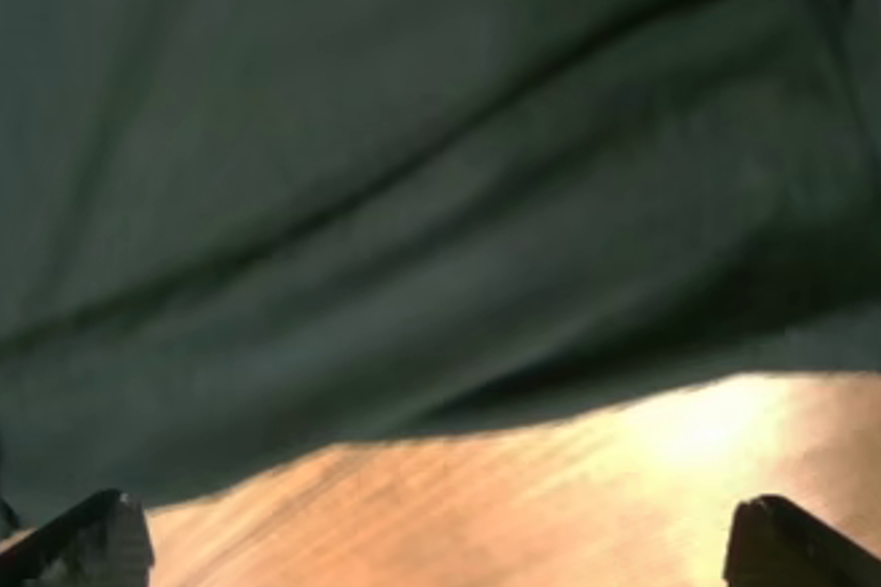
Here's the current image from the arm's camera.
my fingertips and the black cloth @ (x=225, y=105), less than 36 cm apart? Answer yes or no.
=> Yes.
